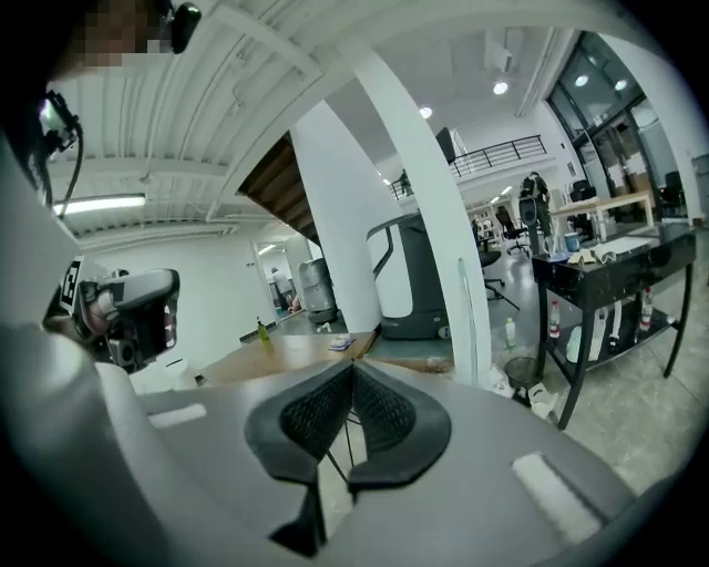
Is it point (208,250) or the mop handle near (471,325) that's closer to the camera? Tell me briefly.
Pretty sure it's the mop handle near (471,325).
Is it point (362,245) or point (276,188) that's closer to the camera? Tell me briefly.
Pretty sure it's point (362,245).
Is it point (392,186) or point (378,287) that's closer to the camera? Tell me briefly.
Pretty sure it's point (378,287).
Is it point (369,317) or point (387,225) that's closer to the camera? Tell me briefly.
Pretty sure it's point (387,225).
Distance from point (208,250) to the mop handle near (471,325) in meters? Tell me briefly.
Close to 3.96 m.
